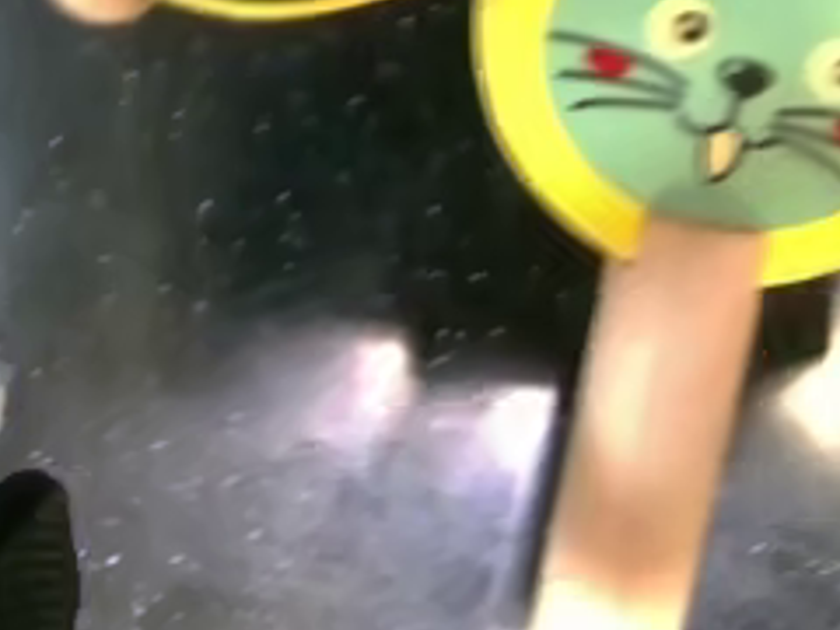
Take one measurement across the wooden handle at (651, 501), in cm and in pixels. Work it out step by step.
Real size ≈ 1.5 cm
Opposite edges: (560, 482), (710, 514)
Size in the image = √((710 − 560)² + (514 − 482)²) = 153 px
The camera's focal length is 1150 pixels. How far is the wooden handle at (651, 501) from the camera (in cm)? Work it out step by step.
Depth = focal length × real size / size in the image = 1150 × 1.5 / 153 = 11.3 cm
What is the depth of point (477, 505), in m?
0.129
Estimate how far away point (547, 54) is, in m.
0.103
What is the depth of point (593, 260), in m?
0.122
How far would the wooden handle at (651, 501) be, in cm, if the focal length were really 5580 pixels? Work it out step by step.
Depth = focal length × real size / size in the image = 5580 × 1.5 / 153 = 54.7 cm
